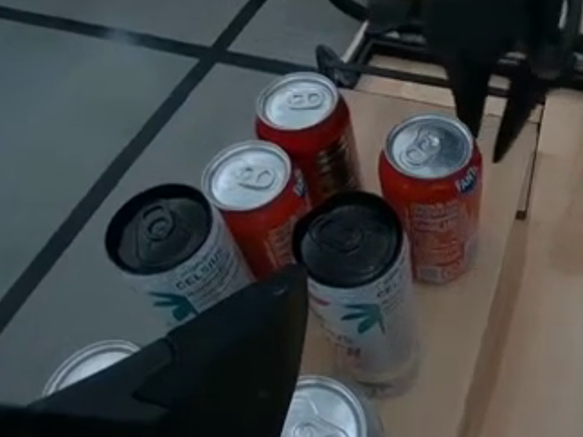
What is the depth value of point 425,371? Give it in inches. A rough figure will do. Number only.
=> 15
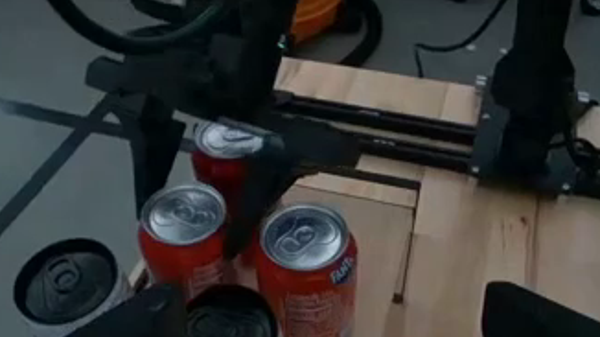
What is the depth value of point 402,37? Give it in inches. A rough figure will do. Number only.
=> 101
